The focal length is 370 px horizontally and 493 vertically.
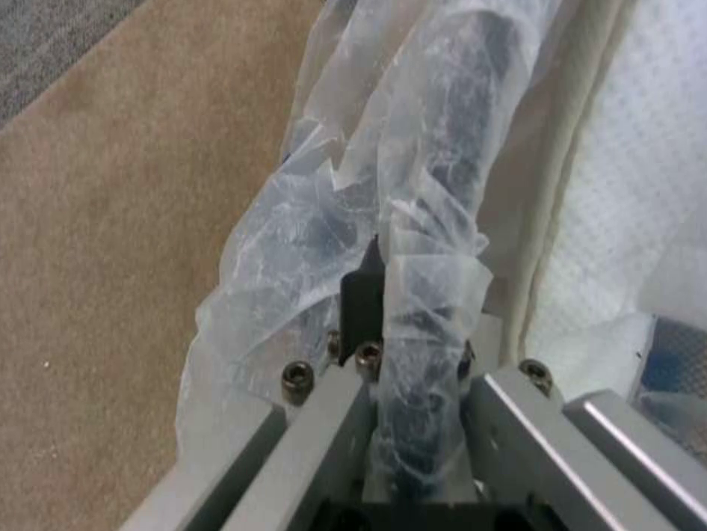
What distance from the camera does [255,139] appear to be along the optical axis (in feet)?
1.464

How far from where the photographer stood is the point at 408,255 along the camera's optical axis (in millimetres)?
101

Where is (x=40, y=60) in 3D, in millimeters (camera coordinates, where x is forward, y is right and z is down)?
(439, -382, -188)

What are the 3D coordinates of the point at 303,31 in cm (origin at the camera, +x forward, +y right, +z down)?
(48.6, -6.7, -23.5)

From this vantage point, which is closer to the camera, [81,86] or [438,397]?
[438,397]

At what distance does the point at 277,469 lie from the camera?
71 millimetres

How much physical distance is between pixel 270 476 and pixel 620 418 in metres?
0.075

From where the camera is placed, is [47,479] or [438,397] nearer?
[438,397]

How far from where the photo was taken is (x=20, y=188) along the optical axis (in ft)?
1.293

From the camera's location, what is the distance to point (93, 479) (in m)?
0.343

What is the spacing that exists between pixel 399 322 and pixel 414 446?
2.5 cm

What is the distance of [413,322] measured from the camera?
100 mm

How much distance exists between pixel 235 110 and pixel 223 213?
104 millimetres

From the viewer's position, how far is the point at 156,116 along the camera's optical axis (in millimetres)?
435

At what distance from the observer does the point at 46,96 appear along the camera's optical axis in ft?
1.382

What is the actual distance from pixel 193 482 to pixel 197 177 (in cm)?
40.3

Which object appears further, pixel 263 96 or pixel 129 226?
pixel 263 96

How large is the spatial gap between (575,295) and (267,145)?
36.7cm

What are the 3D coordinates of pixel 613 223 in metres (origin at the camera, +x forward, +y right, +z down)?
(0.150, 0.109, -0.013)

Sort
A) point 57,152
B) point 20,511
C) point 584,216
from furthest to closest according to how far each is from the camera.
point 57,152
point 20,511
point 584,216

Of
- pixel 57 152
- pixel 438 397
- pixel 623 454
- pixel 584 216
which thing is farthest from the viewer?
pixel 57 152

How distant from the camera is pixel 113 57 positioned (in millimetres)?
444
